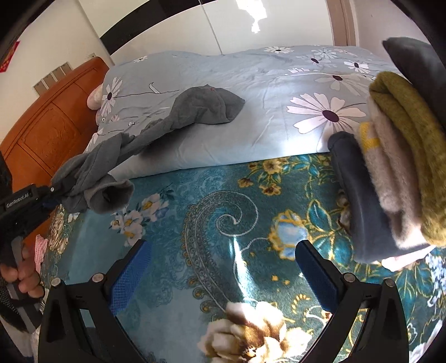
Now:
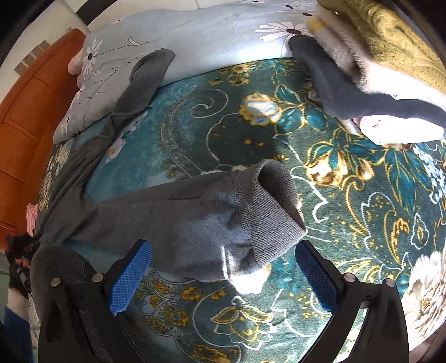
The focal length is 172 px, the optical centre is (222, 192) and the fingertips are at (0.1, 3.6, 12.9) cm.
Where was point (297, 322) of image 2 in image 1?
out of view
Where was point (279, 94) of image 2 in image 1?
[312, 215]
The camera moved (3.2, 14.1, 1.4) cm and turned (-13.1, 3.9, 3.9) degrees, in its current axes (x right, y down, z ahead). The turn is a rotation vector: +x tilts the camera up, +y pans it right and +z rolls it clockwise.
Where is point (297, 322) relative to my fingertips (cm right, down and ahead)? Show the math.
In image 1: out of view, so can't triangulate
Depth ≈ 14.4 cm
Right of the camera ≈ 8.8 cm
Down from the camera ≈ 15.3 cm
From the fingertips = (right, down, depth) − fingertips = (8.8, 15.3, 14.4) − (0.1, 3.6, 12.9) = (8.7, 11.7, 1.5) cm
Between the fingers? no
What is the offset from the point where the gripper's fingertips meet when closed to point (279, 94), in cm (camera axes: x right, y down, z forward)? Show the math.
In image 1: (312, 215)
Lens distortion: too large to triangulate
Depth ≈ 25.5 cm
Right of the camera ≈ 10.1 cm
Down from the camera ≈ -17.3 cm
From the fingertips = (right, down, depth) − fingertips = (10.1, -17.3, 25.5) − (0.1, 3.6, 12.9) = (10.0, -20.9, 12.6) cm
Between the fingers? no
